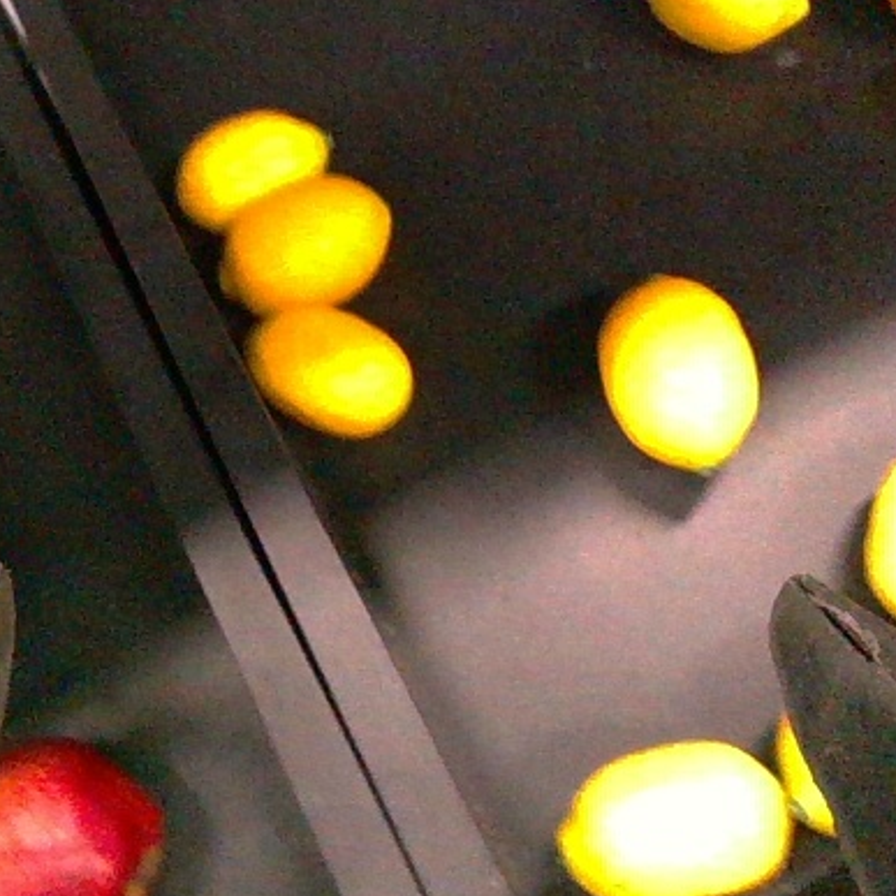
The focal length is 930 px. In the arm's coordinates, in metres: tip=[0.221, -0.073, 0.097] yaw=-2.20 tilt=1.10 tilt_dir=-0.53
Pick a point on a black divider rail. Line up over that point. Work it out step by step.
Black divider rail: at (248, 526)
Spot straight below the gripper: (471, 857)
Gap right in the picture ≈ -0.084 m
Gap up in the picture ≈ 0.128 m
Picture right, in the arm's axes = (cos(yaw), sin(yaw)) = (cos(-2.20), sin(-2.20)) = (-0.589, -0.808)
Picture up, in the arm's axes = (-sin(yaw), cos(yaw)) = (0.808, -0.589)
Move = gap right × picture right + gap up × picture up = -0.084 × (-0.589, -0.808) + 0.128 × (0.808, -0.589) = (0.153, -0.008) m
Goal = tip + move = (0.221, -0.073) + (0.153, -0.008) = (0.374, -0.081) m
Distance to move = √(0.153² + (-0.008)²) = 0.153 m
Lined up before moving (within 0.02 m)? 0.153 ≥ 0.02, so no
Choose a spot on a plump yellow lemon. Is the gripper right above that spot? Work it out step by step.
Plump yellow lemon: at (679, 369)
Spot straight below the gripper: (471, 857)
Gap right in the picture ≈ 0.101 m
Gap up in the picture ≈ 0.184 m
Picture right, in the arm's axes = (cos(yaw), sin(yaw)) = (cos(-2.20), sin(-2.20)) = (-0.589, -0.808)
Picture up, in the arm's axes = (-sin(yaw), cos(yaw)) = (0.808, -0.589)
Move = gap right × picture right + gap up × picture up = 0.101 × (-0.589, -0.808) + 0.184 × (0.808, -0.589) = (0.089, -0.190) m
Goal = tip + move = (0.221, -0.073) + (0.089, -0.190) = (0.310, -0.263) m
Distance to move = √(0.089² + (-0.190)²) = 0.210 m
Lined up (within 0.02 m)? 0.210 ≥ 0.02, so no
